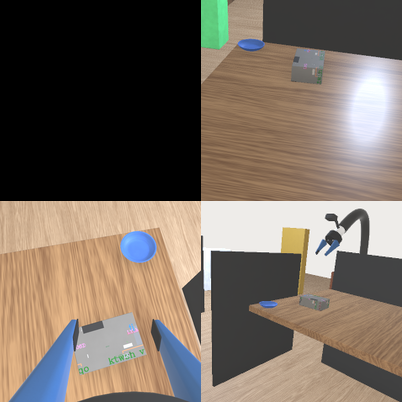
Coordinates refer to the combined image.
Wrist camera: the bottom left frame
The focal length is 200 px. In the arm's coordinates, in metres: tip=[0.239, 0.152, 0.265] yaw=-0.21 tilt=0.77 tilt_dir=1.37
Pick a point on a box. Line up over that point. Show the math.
Box: at (108, 343)
Going straight down, the gripper lands at: (109, 345)
Error right in the image ≈ -0.002 m
Error up in the image ≈ 0.004 m
Image right, in the arm's axes = (cos(yaw), sin(yaw)) = (cos(-0.21), sin(-0.21)) = (0.978, -0.208)
Image up, in the arm's axes = (-sin(yaw), cos(yaw)) = (0.208, 0.978)
Move = error right · image right + error up · image up = -0.002 · (0.978, -0.208) + 0.004 · (0.208, 0.978) = (-0.001, 0.004) m
Goal = tip + move = (0.239, 0.152) + (-0.001, 0.004) = (0.238, 0.156) m
Length of the move = √((-0.001)² + 0.004²) = 0.004 m
Lined up before moving (within 0.02 m)? 0.004 < 0.02, so yes
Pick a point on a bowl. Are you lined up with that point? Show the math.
Bowl: at (138, 246)
Going straight down, the gripper lands at: (109, 345)
Error right in the image ≈ 0.075 m
Error up in the image ≈ 0.245 m
Image right, in the arm's axes = (cos(yaw), sin(yaw)) = (cos(-0.21), sin(-0.21)) = (0.978, -0.208)
Image up, in the arm's axes = (-sin(yaw), cos(yaw)) = (0.208, 0.978)
Move = error right · image right + error up · image up = 0.075 · (0.978, -0.208) + 0.245 · (0.208, 0.978) = (0.124, 0.224) m
Goal = tip + move = (0.239, 0.152) + (0.124, 0.224) = (0.363, 0.376) m
Length of the move = √(0.124² + 0.224²) = 0.256 m
Lined up (within 0.02 m)? 0.256 ≥ 0.02, so no
